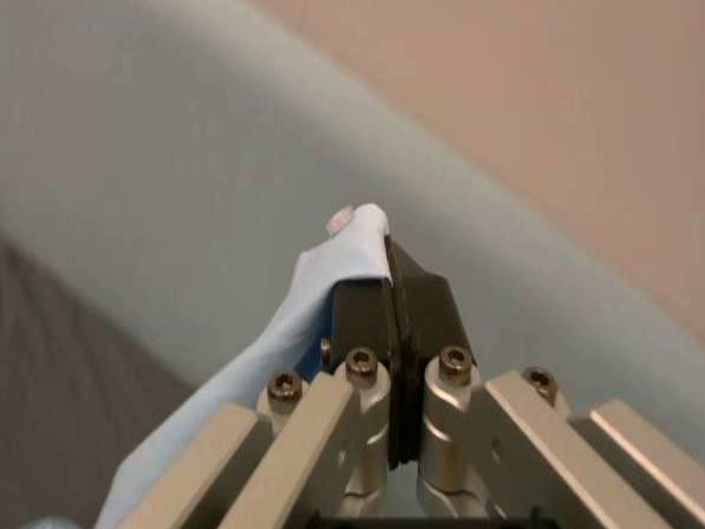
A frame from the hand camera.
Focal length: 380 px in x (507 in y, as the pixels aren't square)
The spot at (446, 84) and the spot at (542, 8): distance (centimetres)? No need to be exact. approximately 11 centimetres
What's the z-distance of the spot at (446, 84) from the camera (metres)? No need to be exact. approximately 0.47 metres
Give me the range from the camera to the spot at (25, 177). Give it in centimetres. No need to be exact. approximately 55 centimetres
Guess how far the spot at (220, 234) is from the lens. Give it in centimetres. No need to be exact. approximately 48 centimetres
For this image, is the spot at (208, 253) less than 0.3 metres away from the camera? no
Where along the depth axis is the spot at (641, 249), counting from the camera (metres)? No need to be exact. approximately 0.45 metres
